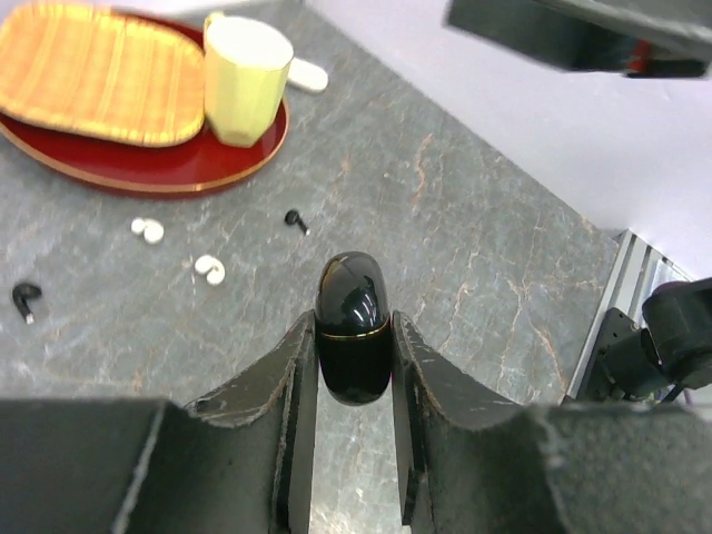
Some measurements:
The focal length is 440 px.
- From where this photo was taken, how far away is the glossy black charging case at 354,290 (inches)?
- 5.1 in
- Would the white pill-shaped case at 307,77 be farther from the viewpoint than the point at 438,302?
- yep
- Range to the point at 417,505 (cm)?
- 8.8 cm
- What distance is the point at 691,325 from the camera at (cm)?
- 39.8 cm
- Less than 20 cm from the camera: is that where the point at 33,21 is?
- nope
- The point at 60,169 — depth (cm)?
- 38.2 cm
